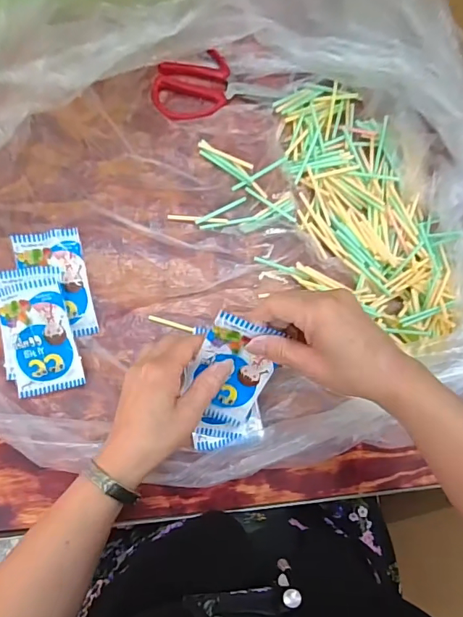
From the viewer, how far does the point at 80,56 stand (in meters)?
0.437

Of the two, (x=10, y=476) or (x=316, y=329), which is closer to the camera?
(x=316, y=329)

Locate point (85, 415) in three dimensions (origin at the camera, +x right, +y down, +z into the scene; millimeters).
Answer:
(-148, 115, 444)

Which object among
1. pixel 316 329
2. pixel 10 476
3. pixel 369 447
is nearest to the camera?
pixel 316 329

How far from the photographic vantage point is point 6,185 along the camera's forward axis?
48.6cm

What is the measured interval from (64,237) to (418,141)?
0.377 m

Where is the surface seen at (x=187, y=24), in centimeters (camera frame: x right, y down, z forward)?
(-3.9, -22.7, 45.9)

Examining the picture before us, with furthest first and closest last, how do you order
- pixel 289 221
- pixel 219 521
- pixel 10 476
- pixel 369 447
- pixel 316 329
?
1. pixel 289 221
2. pixel 369 447
3. pixel 10 476
4. pixel 219 521
5. pixel 316 329

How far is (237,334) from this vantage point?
1.236 ft

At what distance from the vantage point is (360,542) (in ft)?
1.514

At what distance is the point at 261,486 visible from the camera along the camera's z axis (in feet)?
1.451

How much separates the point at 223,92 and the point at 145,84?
3.17 inches

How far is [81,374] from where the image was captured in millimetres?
438

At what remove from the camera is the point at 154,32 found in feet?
1.466

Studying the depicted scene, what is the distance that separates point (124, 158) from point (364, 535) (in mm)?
476

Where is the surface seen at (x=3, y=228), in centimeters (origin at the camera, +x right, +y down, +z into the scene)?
(-22.3, -6.6, 47.3)

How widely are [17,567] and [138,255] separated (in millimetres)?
311

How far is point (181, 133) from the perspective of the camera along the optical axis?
0.528 metres

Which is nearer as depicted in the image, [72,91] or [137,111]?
[72,91]

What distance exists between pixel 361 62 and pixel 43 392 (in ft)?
1.405

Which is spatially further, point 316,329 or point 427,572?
point 427,572

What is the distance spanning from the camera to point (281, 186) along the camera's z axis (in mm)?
524

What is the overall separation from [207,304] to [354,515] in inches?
11.37
